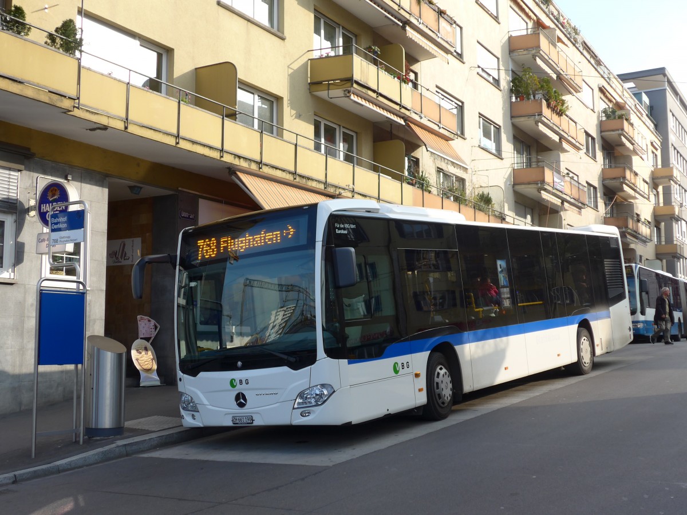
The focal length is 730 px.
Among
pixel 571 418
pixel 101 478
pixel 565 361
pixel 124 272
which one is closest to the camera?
pixel 101 478

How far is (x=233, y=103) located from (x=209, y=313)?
7.98 meters

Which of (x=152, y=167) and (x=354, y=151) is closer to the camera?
(x=152, y=167)

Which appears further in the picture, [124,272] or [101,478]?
[124,272]

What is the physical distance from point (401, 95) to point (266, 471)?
54.6 feet

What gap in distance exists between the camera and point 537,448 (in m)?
7.55

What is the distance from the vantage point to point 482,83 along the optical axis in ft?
103

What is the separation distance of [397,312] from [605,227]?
31.2ft

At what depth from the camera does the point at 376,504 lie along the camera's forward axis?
19.1 ft

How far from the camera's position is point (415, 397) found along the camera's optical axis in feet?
31.1

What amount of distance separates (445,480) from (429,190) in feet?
61.8

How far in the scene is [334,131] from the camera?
21.5 metres

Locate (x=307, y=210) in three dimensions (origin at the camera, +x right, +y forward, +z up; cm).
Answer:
(-44, 877, 56)

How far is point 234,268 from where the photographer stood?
29.5 ft

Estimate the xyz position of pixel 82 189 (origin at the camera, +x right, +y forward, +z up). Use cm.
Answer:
(-489, 1362, 127)

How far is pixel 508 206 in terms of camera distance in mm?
33062

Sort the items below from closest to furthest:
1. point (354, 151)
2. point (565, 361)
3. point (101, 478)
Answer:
point (101, 478), point (565, 361), point (354, 151)

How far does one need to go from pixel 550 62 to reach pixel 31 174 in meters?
29.0

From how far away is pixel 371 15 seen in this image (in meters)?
22.4

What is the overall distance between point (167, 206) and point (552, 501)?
40.0ft

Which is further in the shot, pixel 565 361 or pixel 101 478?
pixel 565 361

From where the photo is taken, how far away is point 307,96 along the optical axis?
19.9 metres

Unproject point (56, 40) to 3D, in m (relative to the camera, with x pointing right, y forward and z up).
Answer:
(-4.86, 12.33, 3.68)
